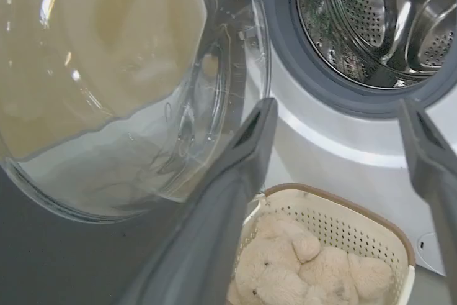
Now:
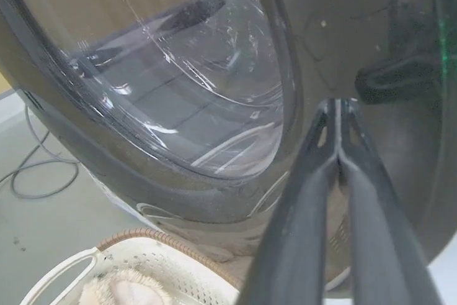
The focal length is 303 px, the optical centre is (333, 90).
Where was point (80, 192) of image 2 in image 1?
hidden
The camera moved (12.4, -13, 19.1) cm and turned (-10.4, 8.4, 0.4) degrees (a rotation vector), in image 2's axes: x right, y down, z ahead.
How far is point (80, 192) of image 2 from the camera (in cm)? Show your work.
Match in image 1: hidden, so can't triangulate
Depth ≈ 62.4 cm
